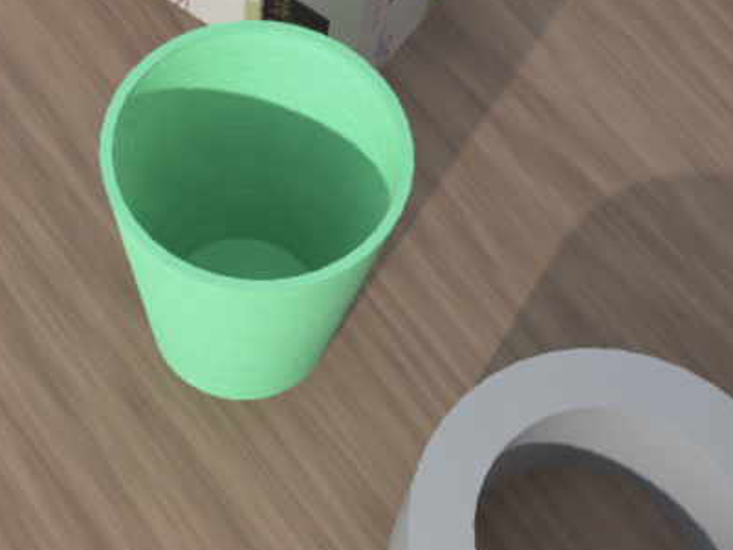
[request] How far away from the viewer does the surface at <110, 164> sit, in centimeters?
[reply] 40.5
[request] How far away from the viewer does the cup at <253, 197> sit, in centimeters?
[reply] 49.1
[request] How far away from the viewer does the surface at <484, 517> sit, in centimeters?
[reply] 48.2
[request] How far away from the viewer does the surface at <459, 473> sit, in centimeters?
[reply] 43.6
